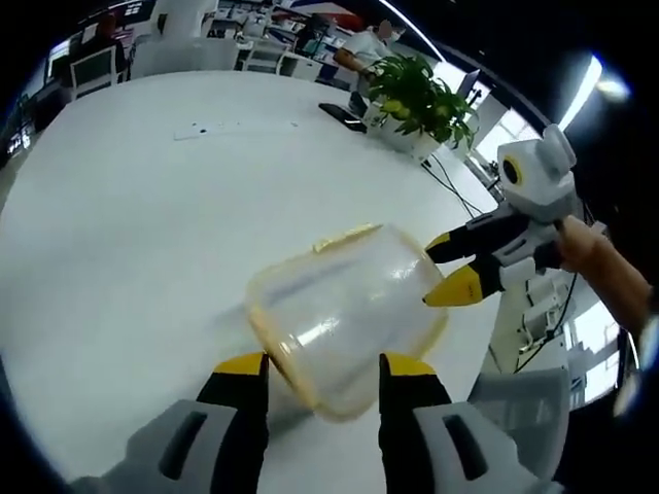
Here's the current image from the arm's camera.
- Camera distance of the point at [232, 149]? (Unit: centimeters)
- Around 28.7 cm
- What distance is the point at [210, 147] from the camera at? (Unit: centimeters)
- Around 27.2 cm
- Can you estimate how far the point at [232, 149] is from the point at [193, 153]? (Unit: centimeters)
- Around 6.3 cm
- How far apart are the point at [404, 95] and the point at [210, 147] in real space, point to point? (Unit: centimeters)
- Around 54.3 cm
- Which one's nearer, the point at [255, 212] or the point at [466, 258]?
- The point at [255, 212]
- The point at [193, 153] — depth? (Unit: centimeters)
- Around 25.0 cm
